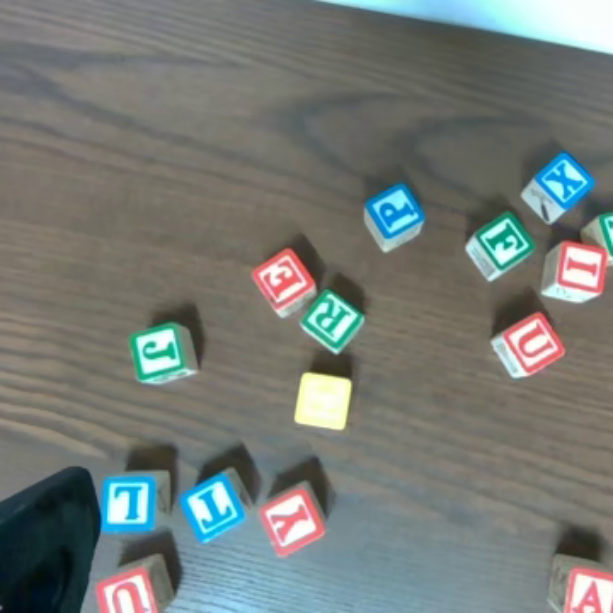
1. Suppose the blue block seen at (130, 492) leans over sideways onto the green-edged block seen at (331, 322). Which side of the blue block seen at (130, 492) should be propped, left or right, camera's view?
right
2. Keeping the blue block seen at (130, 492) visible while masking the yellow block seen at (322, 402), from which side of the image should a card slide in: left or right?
right
